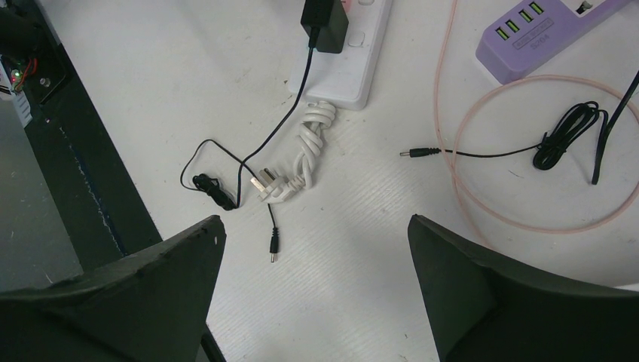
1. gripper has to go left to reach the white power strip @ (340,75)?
no
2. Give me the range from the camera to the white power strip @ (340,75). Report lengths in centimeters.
31.2 cm
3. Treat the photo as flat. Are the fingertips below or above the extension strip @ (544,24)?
below
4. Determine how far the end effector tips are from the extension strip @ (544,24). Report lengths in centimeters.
25.7 cm
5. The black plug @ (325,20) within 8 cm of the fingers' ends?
no
